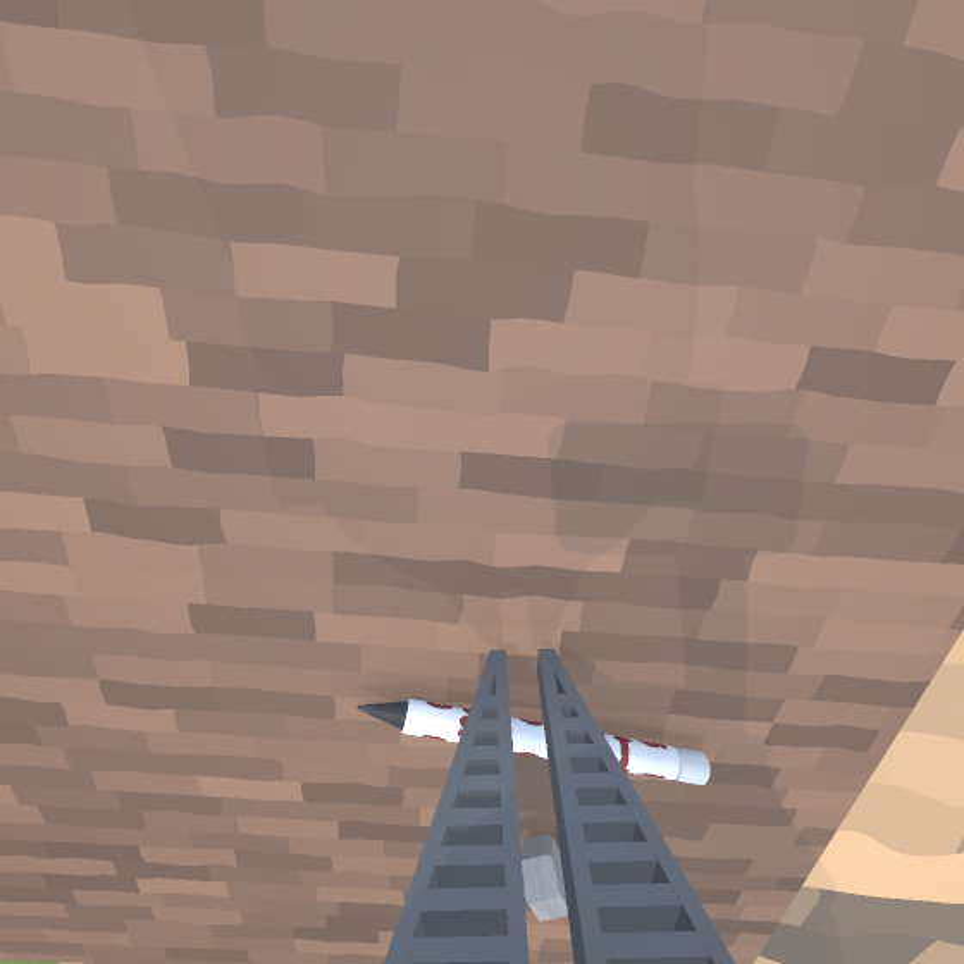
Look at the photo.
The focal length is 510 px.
Input: I'm trying to aim at the pen — tell me the sideways and up/down shift.
Output: right 0.004 m; down 0.027 m
Input: How far to go forward till I'm level with the surface at column 95, row 236?
Output: approximately 0.012 m
Input: What lateral offset do the fingertips have to make up to be aligned with the bolt?
Output: right 0.009 m
Input: Give me the in-plane correction for aiming the gripper at the surface at column 135, row 229.
Output: left 0.074 m; up 0.099 m
Input: Is the surface at column 639, row 109 less than 0.08 m away from the gripper tips or not? True or false?
Output: false
Input: How far forward of the tool tip is the surface at column 135, row 229, along the tool axis?
Output: approximately 0.012 m
Input: Estimate the left/right move needed to align the gripper with the surface at column 95, row 236.
Output: left 0.081 m
